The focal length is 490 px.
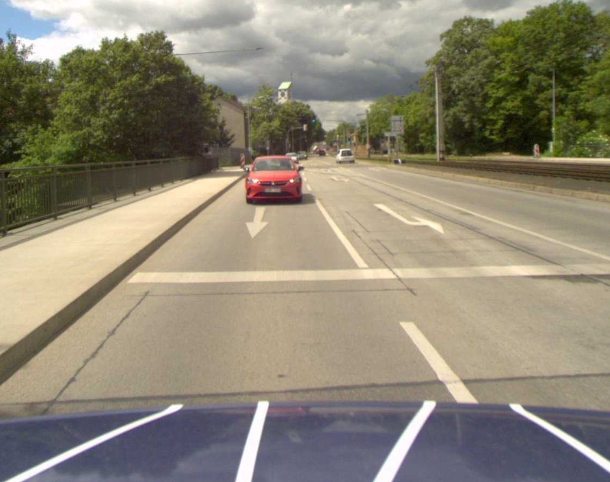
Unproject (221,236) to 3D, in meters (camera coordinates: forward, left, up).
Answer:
(9.94, 1.71, 0.11)

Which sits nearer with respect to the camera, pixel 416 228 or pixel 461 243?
pixel 461 243

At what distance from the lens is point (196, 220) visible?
12259 millimetres

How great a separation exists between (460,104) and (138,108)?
149 feet

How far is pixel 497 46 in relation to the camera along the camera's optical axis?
56.3m

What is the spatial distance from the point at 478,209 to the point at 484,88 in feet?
158

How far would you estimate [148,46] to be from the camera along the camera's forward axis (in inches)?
1099

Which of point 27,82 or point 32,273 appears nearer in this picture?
point 32,273

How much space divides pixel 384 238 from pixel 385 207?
194 inches

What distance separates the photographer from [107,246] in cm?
826

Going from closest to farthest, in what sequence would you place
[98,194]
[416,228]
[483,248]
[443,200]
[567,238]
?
[483,248], [567,238], [416,228], [98,194], [443,200]

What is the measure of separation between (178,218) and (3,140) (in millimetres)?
27862

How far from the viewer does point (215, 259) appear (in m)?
8.05

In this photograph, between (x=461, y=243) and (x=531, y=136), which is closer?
(x=461, y=243)

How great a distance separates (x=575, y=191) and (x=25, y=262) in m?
15.5

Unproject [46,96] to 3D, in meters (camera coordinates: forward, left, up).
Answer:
(33.45, 19.02, 10.47)

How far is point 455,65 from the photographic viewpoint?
5906 centimetres

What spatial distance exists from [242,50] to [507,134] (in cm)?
3485

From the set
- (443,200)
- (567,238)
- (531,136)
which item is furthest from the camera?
(531,136)

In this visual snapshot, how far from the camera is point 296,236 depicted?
33.6 ft

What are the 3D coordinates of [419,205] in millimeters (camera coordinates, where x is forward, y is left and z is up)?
(14970, -3346, 1132)

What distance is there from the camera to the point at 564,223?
36.3 ft

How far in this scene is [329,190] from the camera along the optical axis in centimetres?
2082
